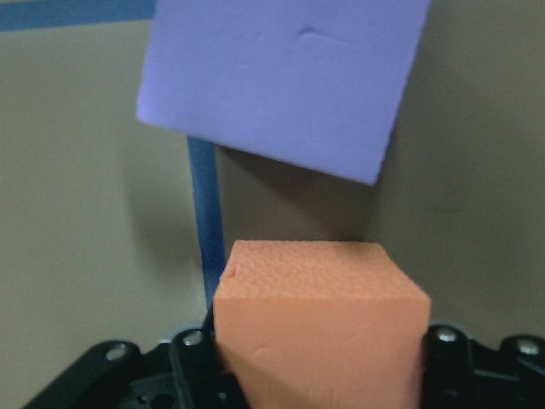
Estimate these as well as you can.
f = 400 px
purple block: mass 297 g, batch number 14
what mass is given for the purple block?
297 g
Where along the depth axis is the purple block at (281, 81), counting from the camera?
The purple block at (281, 81) lies at roughly 9.2 cm from the camera.
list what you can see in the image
orange block, purple block, blue tape, black gripper fingers, grey-beige surface
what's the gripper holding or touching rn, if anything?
an orange block
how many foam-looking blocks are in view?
There are two blocks.
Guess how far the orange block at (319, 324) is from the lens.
The camera depth at the orange block at (319, 324) is 10.4 cm.
